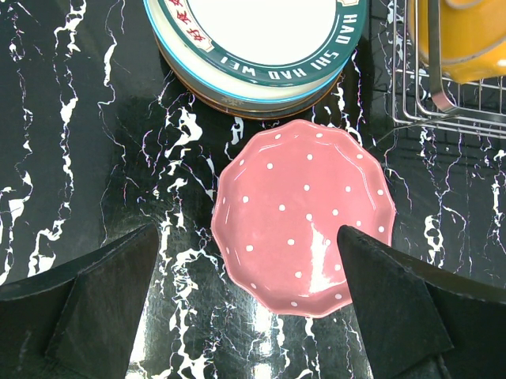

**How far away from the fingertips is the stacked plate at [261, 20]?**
Approx. 222 mm

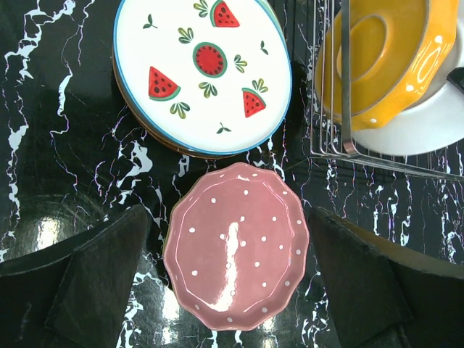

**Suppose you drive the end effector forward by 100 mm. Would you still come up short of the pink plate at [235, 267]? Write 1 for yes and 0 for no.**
0

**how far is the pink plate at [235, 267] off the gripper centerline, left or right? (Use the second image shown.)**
5 mm to the right

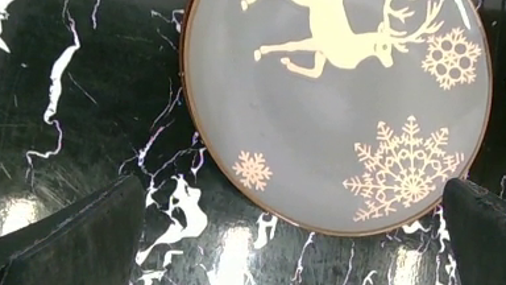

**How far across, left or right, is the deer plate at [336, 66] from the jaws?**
23 mm to the right

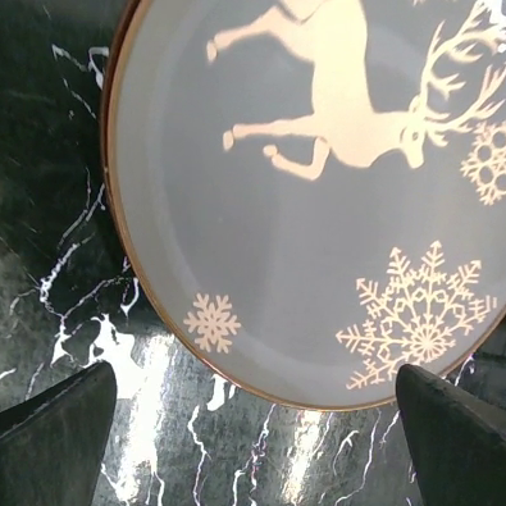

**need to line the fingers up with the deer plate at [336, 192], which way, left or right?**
Right

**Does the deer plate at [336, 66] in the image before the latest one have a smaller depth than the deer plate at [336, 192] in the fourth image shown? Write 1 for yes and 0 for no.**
0

